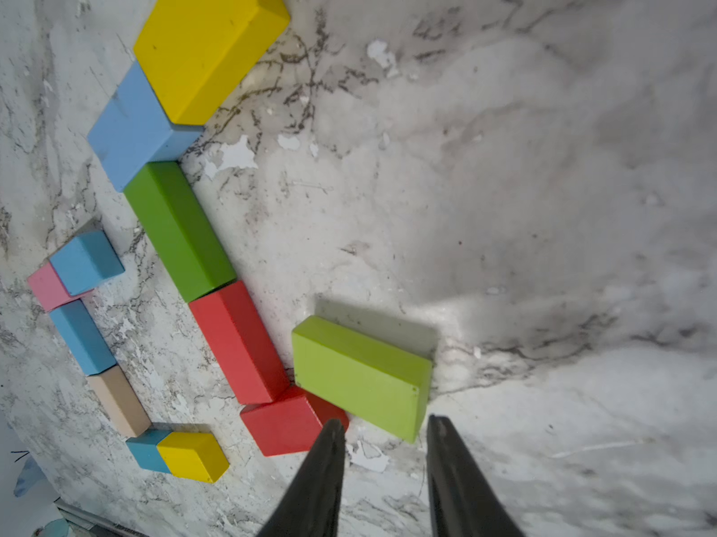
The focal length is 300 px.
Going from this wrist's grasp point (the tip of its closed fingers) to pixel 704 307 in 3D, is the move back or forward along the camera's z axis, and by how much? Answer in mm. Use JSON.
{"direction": "back", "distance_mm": 20}

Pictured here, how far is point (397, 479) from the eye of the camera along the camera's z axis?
157 millimetres

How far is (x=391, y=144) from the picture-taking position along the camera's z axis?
0.102 m

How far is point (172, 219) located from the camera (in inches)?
5.76

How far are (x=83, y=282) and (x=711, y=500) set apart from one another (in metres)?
0.329

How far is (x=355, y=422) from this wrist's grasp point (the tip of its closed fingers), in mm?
68

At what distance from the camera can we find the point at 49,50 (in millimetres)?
173

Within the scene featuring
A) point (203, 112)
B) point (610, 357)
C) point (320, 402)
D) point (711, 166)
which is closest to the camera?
point (711, 166)

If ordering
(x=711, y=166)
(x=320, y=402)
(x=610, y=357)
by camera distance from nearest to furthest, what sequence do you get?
(x=711, y=166) → (x=610, y=357) → (x=320, y=402)

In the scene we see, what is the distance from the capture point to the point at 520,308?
0.323 ft

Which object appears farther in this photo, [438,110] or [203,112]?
[203,112]

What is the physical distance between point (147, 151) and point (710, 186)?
0.194 meters

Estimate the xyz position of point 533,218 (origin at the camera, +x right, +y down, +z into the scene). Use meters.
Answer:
(0.053, -0.014, 0.088)

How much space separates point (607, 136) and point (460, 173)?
0.038 m

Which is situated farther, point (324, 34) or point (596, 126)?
point (324, 34)

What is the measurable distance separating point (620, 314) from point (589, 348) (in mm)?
14

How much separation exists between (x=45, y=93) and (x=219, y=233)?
0.139 m

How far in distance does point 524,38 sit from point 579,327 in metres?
0.080

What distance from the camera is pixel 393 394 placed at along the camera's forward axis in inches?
4.40

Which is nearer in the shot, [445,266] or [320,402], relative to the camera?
[445,266]

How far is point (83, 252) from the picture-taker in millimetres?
201

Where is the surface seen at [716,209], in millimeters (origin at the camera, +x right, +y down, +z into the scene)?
(89, -14, 68)

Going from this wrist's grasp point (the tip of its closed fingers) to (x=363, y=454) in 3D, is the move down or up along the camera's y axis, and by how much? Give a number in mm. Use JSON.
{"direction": "down", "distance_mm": 43}

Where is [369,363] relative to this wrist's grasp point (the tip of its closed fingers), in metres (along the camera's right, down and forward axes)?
(-0.003, -0.016, 0.020)

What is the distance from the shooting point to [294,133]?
0.386 ft

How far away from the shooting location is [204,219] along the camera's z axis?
155 millimetres

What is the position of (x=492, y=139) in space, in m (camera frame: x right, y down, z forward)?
(0.040, -0.036, 0.087)
